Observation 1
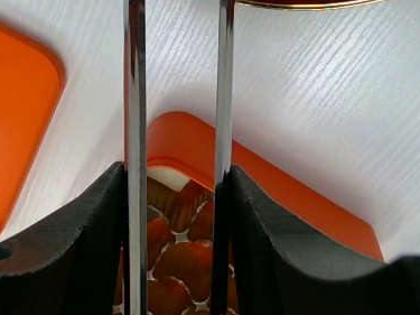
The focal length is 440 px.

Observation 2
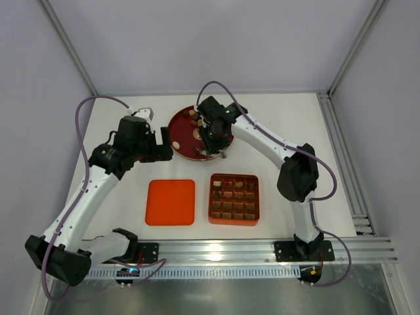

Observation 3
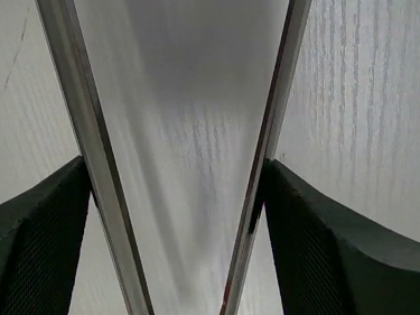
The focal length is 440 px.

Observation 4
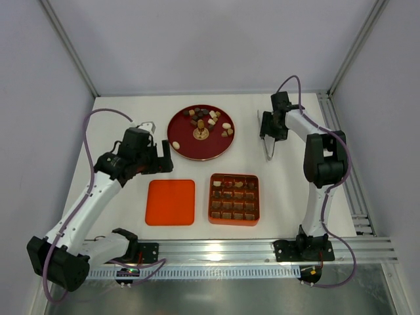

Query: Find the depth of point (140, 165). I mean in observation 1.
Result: about 134 mm
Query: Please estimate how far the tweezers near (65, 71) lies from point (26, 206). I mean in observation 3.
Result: about 78 mm
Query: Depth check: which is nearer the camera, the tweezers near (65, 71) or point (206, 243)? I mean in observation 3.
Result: the tweezers near (65, 71)
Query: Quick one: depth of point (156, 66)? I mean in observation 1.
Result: about 266 mm
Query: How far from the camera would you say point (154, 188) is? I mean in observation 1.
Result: about 284 mm
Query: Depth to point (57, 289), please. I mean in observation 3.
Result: about 111 mm
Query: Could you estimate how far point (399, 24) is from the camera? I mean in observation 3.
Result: about 149 mm
